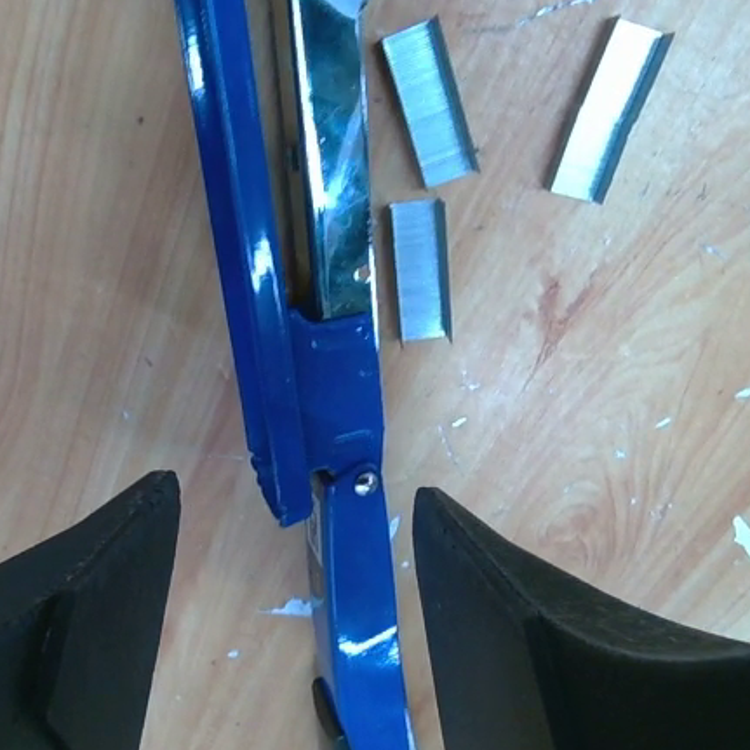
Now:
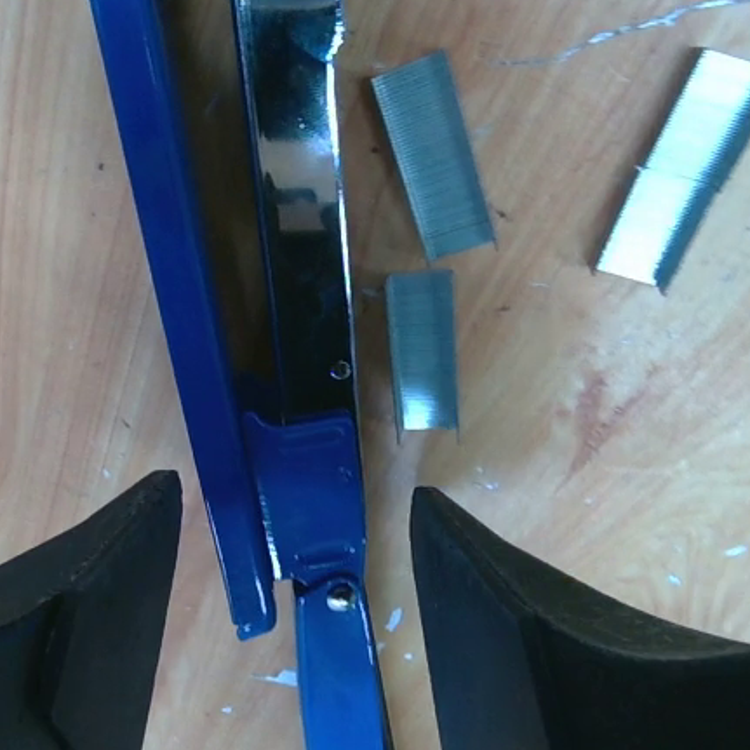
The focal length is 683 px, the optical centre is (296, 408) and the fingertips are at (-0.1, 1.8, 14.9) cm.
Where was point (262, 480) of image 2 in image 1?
[302, 371]
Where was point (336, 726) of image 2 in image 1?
[362, 616]
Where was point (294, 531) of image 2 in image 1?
[328, 419]
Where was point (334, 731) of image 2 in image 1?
[360, 624]
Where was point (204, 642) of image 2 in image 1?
[214, 580]
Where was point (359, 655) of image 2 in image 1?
[384, 534]
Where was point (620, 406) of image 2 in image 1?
[571, 304]
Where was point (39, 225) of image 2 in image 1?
[77, 176]
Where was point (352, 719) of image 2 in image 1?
[378, 601]
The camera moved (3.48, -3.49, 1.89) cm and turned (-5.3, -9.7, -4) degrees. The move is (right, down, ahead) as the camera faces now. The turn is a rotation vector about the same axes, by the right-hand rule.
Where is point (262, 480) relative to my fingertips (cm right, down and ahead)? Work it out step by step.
Match in image 1: (302, 371)
Lens distortion: small
Corrected for the turn = (302, 371) rotated by (5.3, 9.7, 4) degrees = (424, 311)
Disparity in y = 311 - 480 = -169 px
Pixels from centre = 311 - 408 = -97 px
Depth = (focal length * move down - pixels from centre * move ahead) / disparity = (683 * (-3.49) - (-97) * 1.89) / (-169) = (-2383.67 - (-183.33)) / (-169) = -2200.34 / (-169) = 13.0 cm
Right of the camera = (x - centre x) * depth / focal length = (262 - 296) * 13.0 / 683 = -0.6 cm
Down from the camera = (y - centre y) * depth / focal length = (480 - 408) * 13.0 / 683 = 1.4 cm
From the fingertips = (right, down, depth) - fingertips = (-0.6, 1.4, 13.0) - (-0.1, 1.8, 14.9) = (-0.5, -0.4, -1.9) cm
Between the fingers? maybe
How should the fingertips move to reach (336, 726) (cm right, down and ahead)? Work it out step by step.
Match in image 1: (362, 616)
Lens distortion: small
Corrected for the turn = (362, 616) rotated by (5.3, 9.7, 4) degrees = (466, 562)
Disparity in y = 562 - 726 = -164 px
Pixels from centre = 562 - 408 = 154 px
Depth = (focal length * move down - pixels from centre * move ahead) / disparity = (683 * (-3.49) - 154 * 1.89) / (-164) = (-2383.67 - 291.06) / (-164) = -2674.73 / (-164) = 16.3 cm
Right of the camera = (x - centre x) * depth / focal length = (336 - 296) * 16.3 / 683 = 1.0 cm
Down from the camera = (y - centre y) * depth / focal length = (726 - 408) * 16.3 / 683 = 7.6 cm
From the fingertips = (right, down, depth) - fingertips = (1.0, 7.6, 16.3) - (-0.1, 1.8, 14.9) = (1.1, 5.8, 1.4) cm
Between the fingers? no
